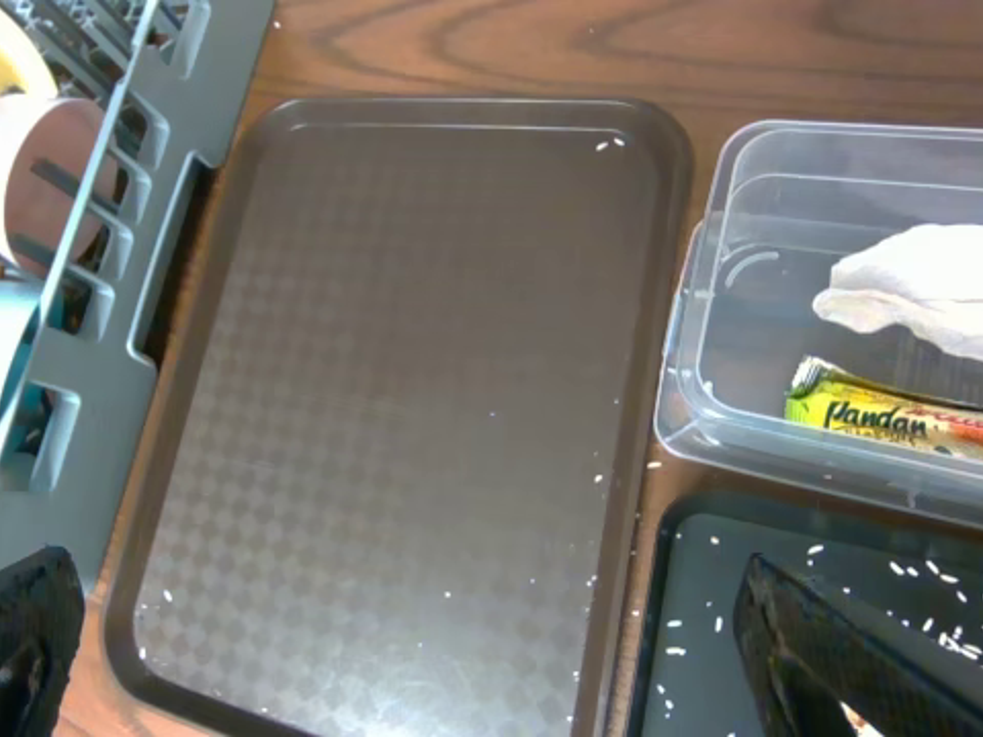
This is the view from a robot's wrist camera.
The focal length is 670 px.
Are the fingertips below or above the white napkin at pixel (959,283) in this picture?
Below.
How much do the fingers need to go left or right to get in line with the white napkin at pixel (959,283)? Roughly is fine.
Right by 25cm.
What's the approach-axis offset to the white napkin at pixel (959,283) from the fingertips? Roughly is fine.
22cm.
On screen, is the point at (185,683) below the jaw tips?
Yes.
